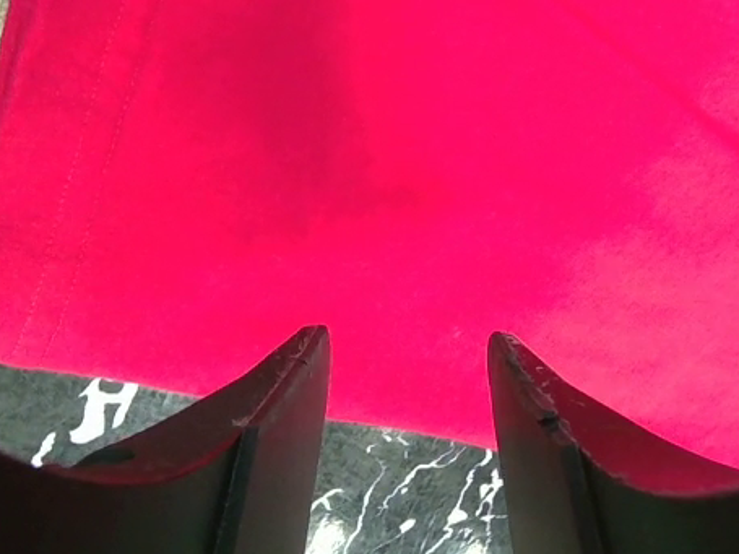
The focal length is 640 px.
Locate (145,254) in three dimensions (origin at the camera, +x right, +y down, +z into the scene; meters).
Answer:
(-0.057, -0.006, 0.166)

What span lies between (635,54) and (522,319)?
88 mm

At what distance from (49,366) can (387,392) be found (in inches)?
3.81

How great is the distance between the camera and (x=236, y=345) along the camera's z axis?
0.596 ft

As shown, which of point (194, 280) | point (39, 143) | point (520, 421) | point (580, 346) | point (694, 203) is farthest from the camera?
point (580, 346)

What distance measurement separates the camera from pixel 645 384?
236mm

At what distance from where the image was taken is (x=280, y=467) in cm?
10.0

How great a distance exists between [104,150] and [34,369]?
6.6 centimetres

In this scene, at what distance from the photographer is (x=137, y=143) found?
153mm

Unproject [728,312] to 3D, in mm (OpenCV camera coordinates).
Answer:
(134, 13, 226)

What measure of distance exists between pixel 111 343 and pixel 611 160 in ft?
0.495

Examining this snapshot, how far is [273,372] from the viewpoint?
0.113 metres

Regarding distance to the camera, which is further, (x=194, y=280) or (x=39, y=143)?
(x=194, y=280)

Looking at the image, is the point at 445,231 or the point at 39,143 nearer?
the point at 39,143

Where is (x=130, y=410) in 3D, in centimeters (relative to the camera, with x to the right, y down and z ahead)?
(-6.9, 3.9, 19.0)

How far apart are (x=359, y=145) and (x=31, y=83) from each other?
2.98 inches

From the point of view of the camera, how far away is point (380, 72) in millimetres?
163

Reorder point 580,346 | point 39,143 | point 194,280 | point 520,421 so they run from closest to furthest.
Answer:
point 520,421, point 39,143, point 194,280, point 580,346

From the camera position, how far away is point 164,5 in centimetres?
14.2

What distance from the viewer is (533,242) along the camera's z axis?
194 millimetres

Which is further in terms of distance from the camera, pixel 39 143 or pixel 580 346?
pixel 580 346

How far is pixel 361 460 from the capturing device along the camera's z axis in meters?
0.224
